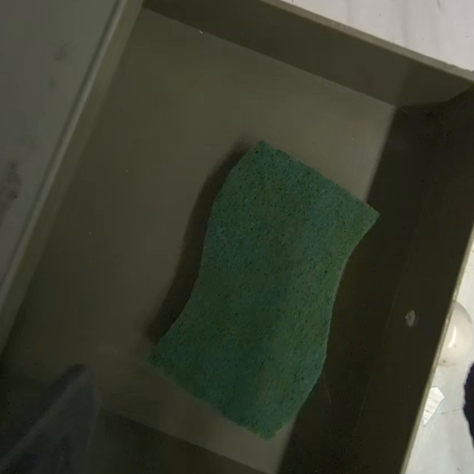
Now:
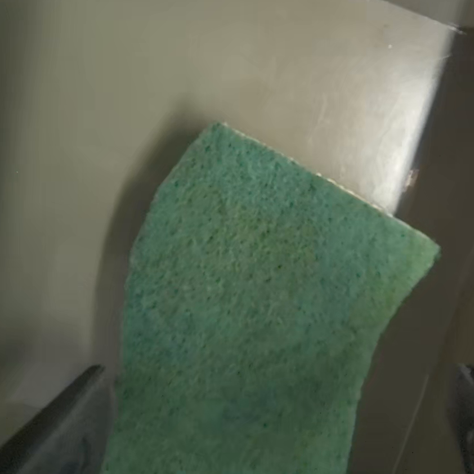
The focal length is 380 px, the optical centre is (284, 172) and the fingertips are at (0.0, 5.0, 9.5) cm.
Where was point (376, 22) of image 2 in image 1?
[355, 102]
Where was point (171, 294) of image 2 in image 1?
[232, 226]
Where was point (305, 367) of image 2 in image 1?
[303, 274]
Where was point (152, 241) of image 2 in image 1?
[225, 197]
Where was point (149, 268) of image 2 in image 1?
[222, 211]
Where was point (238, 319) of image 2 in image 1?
[267, 242]
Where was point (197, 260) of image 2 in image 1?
[247, 208]
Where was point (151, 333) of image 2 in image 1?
[219, 247]
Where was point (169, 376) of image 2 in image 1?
[226, 274]
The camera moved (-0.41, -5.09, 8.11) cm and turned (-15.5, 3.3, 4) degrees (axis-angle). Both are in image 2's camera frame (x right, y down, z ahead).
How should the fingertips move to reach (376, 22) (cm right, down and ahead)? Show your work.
In image 1: (355, 102)
Lens distortion: small
Without the rotation = (355, 102) rotated by (15.5, -3.3, -4) degrees = (329, -16)
Disparity in x = 329 - 376 = -47 px
Pixels from centre = 329 - 284 = 45 px
Depth = (focal length × move right - pixels from centre × move ahead) / disparity = (380 × (-0.41) - 45 × 8.11) / (-47) = (-155.8 - 364.95) / (-47) = -520.75 / (-47) = 11.1 cm
Right of the camera ≈ 2.7 cm
Down from the camera ≈ -4.1 cm
Offset = (right, down, depth) - fingertips = (2.7, -4.1, 11.1) - (0.0, 5.0, 9.5) = (2.7, -9.1, 1.6) cm
Between the fingers? no
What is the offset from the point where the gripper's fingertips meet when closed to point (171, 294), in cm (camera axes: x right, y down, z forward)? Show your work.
In image 1: (232, 226)
Lens distortion: small
Without the rotation = (232, 226) rotated by (15.5, -3.3, -4) degrees = (210, 127)
Disparity in y = 127 - 294 = -167 px
Pixels from centre = 127 - 172 = -45 px
Depth = (focal length × move down - pixels from centre × move ahead) / disparity = (380 × (-5.09) - (-45) × 8.11) / (-167) = (-1934.2 - (-364.95)) / (-167) = -1569.25 / (-167) = 9.4 cm
Right of the camera ≈ -2.8 cm
Down from the camera ≈ 2.8 cm
Offset = (right, down, depth) - fingertips = (-2.8, 2.8, 9.4) - (0.0, 5.0, 9.5) = (-2.8, -2.2, -0.1) cm
Between the fingers? no
